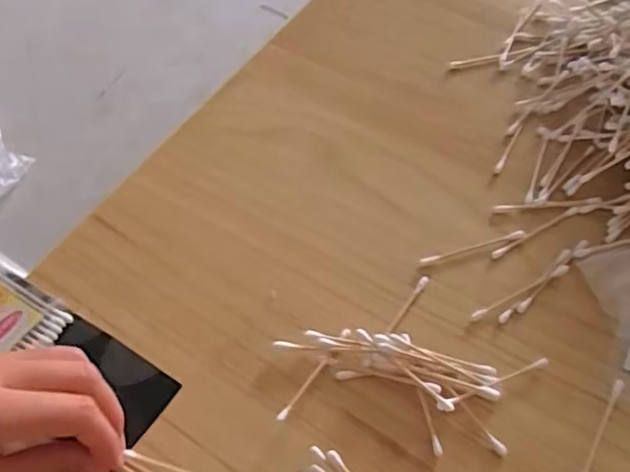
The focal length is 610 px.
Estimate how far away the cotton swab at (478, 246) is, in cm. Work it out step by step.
Edge pixels: (417, 265), (525, 233)
Physical size ≈ 6.9 cm
Size in pixels = √((525 - 417)² + (265 - 233)²) = 113 px
Depth = focal length · physical size / size in pixels = 610 · 6.9 / 113 = 37.2 cm
